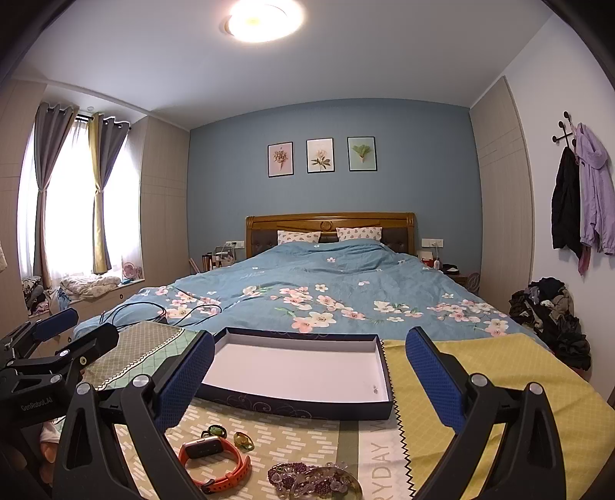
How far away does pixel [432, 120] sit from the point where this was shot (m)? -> 2.0
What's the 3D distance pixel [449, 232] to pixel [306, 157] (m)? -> 1.7
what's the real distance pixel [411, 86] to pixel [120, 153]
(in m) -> 3.3
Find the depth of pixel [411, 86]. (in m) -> 1.7
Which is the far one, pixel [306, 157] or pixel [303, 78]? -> pixel [306, 157]
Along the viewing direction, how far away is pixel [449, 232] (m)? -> 2.2
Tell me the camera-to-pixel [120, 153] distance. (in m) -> 1.9
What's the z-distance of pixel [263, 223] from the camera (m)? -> 2.5
